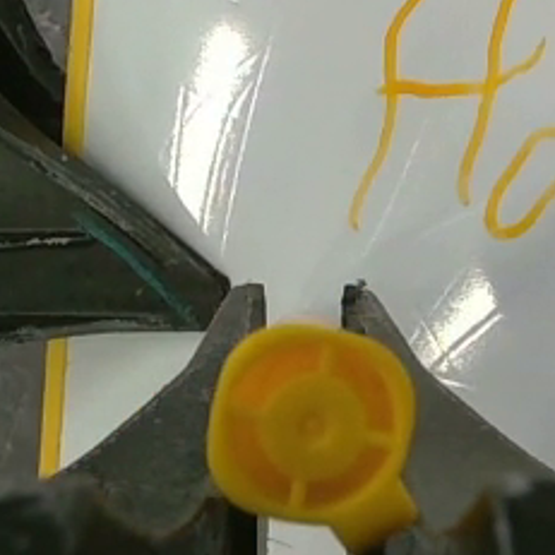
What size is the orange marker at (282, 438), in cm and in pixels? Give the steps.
Real size ≈ 1.7 cm
Edge pixels: (207, 438), (412, 438)
Size in pixels = 412 - 207 = 205 px
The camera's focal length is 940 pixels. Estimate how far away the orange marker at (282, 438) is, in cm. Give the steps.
Depth = focal length · real size / size in pixels = 940 · 1.7 / 205 = 7.8 cm
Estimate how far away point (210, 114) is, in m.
0.22
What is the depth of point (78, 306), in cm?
23.0
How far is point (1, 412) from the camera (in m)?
0.39
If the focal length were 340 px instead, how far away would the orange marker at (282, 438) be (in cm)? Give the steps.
Depth = focal length · real size / size in pixels = 340 · 1.7 / 205 = 2.8 cm
